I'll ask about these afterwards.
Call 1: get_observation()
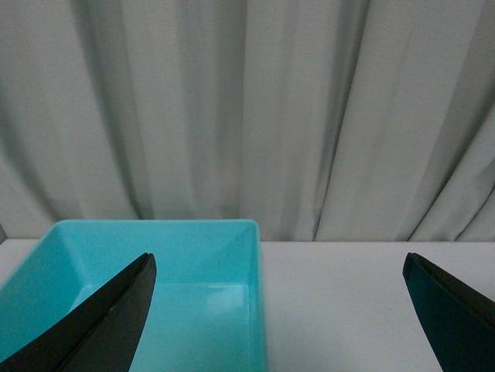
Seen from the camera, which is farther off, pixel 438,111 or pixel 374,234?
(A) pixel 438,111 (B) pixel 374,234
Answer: (B) pixel 374,234
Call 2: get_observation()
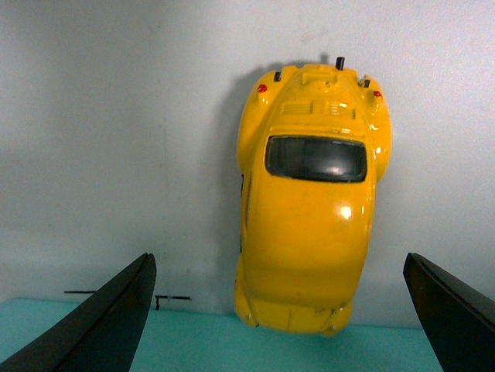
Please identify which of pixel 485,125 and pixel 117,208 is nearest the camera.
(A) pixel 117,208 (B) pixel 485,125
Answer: (B) pixel 485,125
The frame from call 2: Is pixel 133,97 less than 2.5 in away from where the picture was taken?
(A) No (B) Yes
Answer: (A) No
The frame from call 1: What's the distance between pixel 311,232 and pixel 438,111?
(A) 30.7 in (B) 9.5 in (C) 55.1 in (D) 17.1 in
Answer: (B) 9.5 in
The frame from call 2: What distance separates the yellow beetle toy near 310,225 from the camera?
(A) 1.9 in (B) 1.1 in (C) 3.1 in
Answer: (C) 3.1 in
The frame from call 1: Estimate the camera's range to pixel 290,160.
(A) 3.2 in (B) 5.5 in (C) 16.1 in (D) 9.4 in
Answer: (C) 16.1 in
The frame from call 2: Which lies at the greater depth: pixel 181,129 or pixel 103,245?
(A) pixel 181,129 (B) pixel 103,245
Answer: (B) pixel 103,245
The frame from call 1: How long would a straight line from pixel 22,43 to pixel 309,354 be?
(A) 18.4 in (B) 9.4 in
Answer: (A) 18.4 in
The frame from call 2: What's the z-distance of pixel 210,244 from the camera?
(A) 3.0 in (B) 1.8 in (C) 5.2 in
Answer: (C) 5.2 in
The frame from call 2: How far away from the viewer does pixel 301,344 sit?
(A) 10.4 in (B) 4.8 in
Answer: (B) 4.8 in
